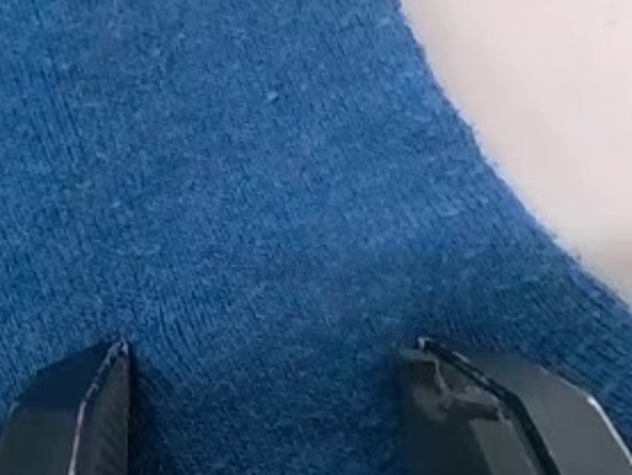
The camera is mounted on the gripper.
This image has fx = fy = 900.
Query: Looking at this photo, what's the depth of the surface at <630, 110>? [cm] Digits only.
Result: 13.0
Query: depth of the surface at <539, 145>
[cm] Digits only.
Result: 12.6
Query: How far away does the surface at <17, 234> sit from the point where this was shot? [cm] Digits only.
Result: 9.7
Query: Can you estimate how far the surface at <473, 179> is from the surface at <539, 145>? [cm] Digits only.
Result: 2.4
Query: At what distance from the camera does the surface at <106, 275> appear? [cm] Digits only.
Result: 9.7
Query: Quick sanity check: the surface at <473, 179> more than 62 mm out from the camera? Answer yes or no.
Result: yes
